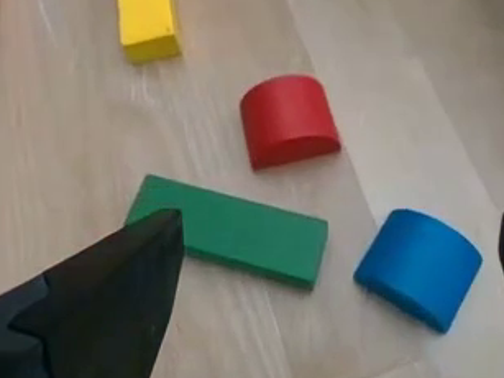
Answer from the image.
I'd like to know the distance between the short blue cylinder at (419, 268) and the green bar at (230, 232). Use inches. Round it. 3 inches.
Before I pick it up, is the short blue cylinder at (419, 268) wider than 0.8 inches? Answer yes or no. Yes.
